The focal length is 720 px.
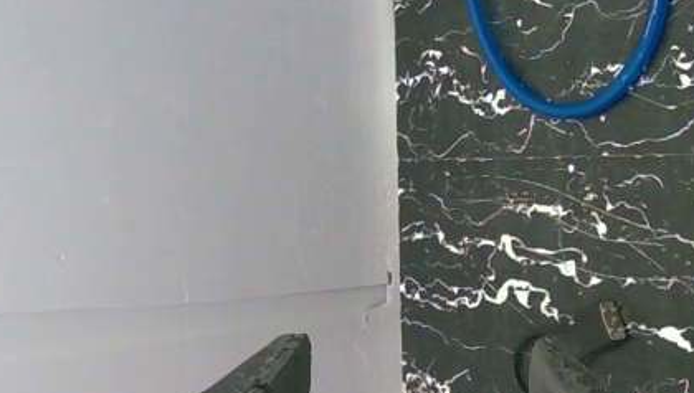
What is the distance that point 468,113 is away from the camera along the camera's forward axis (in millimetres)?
667

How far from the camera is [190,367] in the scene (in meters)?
0.701

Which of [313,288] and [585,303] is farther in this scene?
[313,288]

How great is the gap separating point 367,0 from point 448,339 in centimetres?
36.8

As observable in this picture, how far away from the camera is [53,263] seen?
2.112ft

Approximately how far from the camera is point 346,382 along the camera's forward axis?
78.3 centimetres

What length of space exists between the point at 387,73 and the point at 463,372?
333 mm

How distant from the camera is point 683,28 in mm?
464

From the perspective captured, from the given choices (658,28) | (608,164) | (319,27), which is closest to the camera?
(658,28)

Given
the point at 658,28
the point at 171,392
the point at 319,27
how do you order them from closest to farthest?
the point at 658,28 → the point at 171,392 → the point at 319,27

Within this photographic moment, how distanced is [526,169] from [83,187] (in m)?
0.385

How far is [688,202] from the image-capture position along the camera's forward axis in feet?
1.511

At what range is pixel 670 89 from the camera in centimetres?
47.3

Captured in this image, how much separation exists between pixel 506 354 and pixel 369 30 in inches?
14.77

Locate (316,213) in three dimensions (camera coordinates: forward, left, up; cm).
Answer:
(76.3, 3.0, -2.0)

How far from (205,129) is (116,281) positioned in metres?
0.164

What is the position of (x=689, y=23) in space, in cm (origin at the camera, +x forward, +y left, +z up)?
(45.9, -22.6, 11.4)

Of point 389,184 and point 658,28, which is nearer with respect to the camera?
point 658,28

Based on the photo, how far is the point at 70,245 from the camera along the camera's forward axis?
2.135 feet

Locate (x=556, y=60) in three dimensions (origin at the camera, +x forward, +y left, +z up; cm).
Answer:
(56.7, -16.7, 10.8)

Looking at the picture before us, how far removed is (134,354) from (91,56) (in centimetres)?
26.8

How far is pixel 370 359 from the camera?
0.798 metres

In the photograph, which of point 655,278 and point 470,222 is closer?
point 655,278
